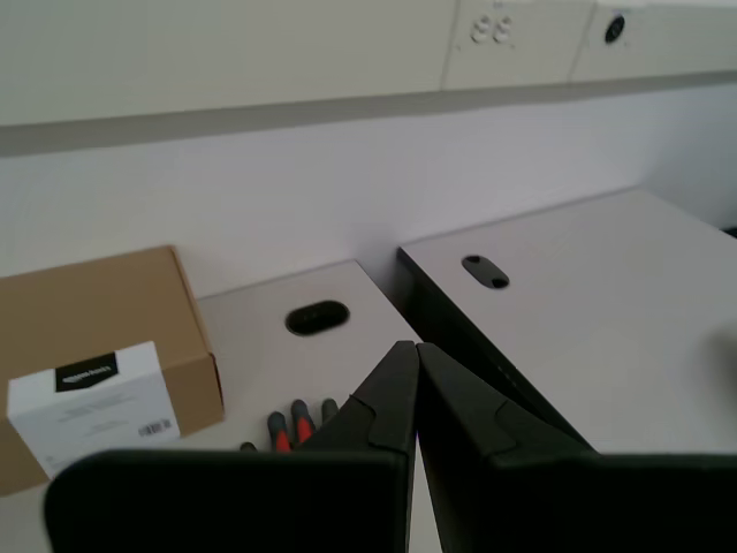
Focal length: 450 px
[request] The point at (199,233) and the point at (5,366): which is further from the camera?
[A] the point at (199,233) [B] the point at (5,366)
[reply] A
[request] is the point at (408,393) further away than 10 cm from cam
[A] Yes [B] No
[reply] B
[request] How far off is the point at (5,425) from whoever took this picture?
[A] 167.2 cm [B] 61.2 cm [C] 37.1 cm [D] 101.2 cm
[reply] C
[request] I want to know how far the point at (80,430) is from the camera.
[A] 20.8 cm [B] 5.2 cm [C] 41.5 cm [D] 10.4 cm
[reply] C
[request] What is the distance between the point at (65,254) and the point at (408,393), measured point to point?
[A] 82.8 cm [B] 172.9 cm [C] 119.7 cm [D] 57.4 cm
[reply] D
